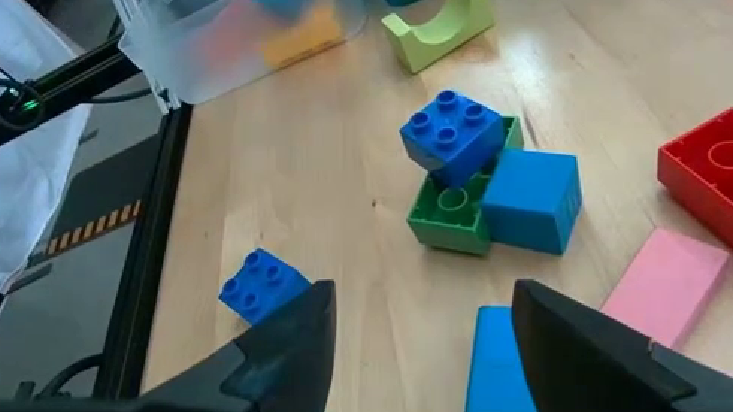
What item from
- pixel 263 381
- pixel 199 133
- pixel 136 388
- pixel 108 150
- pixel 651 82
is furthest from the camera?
pixel 108 150

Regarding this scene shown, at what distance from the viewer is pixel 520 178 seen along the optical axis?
19.0 centimetres

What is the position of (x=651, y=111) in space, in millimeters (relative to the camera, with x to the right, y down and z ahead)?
(130, -43, 218)

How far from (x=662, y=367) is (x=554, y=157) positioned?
138 millimetres

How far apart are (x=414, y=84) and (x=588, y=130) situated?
11.5 centimetres

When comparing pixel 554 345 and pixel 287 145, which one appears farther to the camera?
pixel 287 145

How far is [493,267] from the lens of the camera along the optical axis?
0.670ft

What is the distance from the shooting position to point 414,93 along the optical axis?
11.77 inches

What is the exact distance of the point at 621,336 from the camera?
0.236ft

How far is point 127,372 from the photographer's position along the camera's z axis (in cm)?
25.4

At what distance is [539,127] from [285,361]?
0.679 feet

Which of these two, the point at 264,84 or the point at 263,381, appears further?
the point at 264,84

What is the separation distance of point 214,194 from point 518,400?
0.778ft

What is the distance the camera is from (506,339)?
168 mm

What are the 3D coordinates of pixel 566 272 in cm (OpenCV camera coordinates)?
(8.0, 2.6, 18.9)

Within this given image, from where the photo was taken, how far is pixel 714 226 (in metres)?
0.170

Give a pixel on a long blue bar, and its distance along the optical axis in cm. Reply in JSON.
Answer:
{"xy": [499, 402], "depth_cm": 15.6}

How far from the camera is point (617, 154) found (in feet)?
0.696
